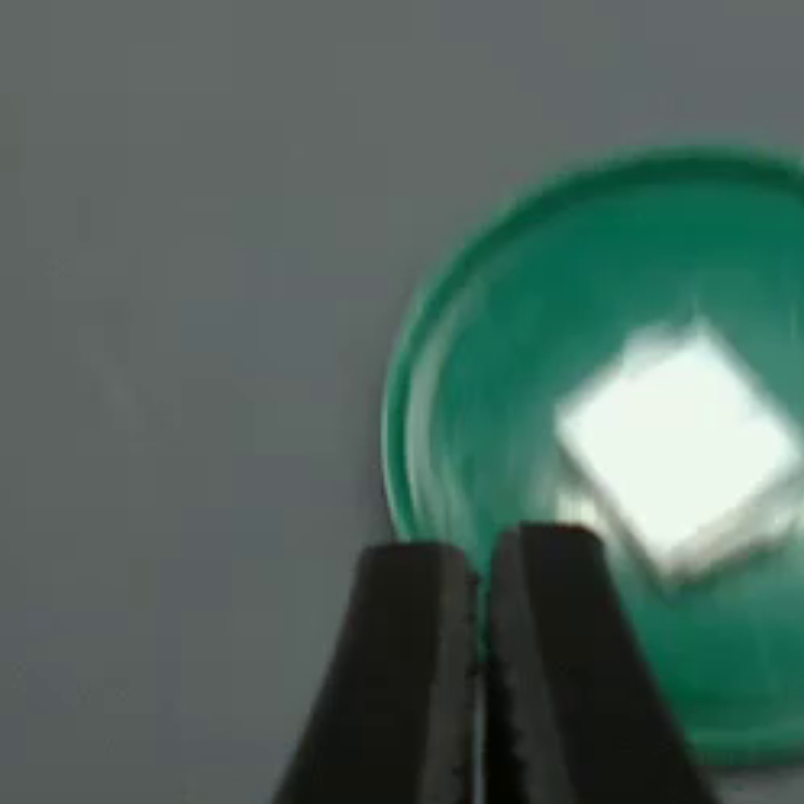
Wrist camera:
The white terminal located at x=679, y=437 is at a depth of 26 cm.
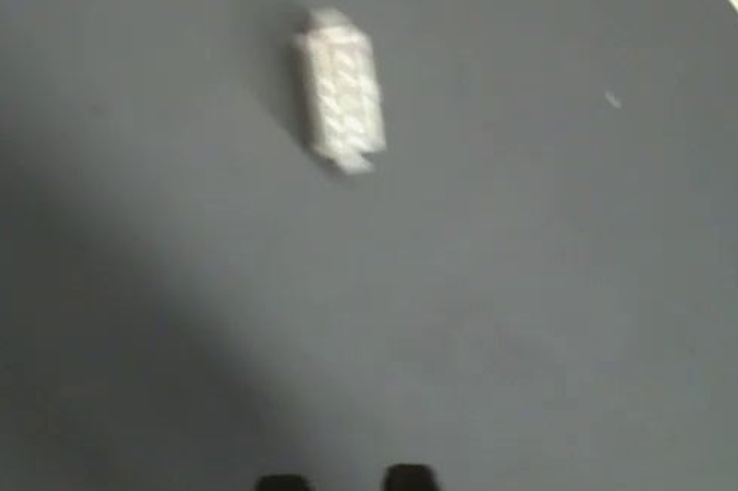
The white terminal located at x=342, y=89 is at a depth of 20 cm.
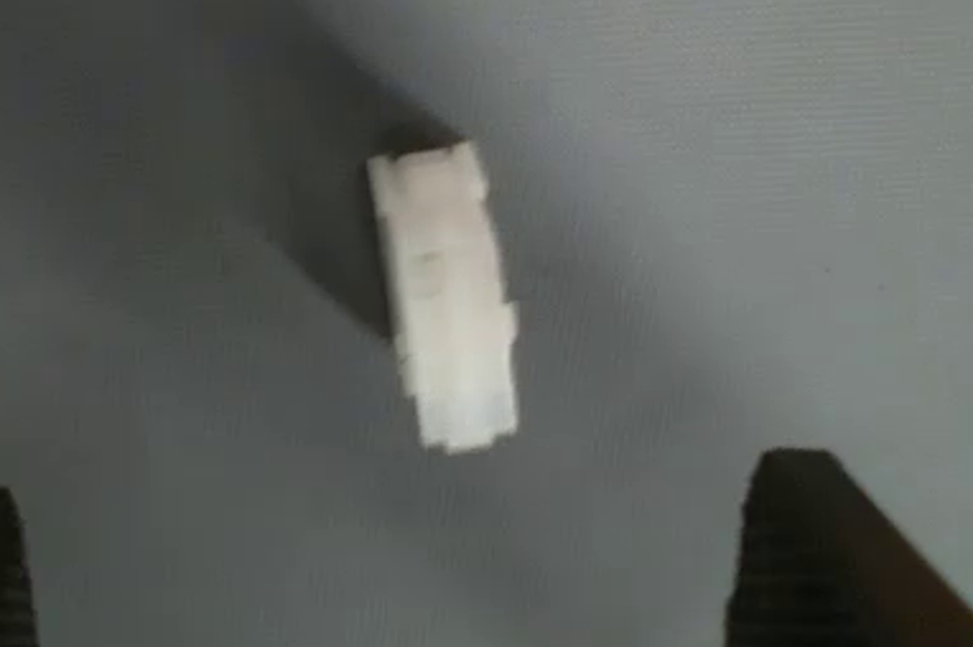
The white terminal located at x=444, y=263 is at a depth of 17 cm.
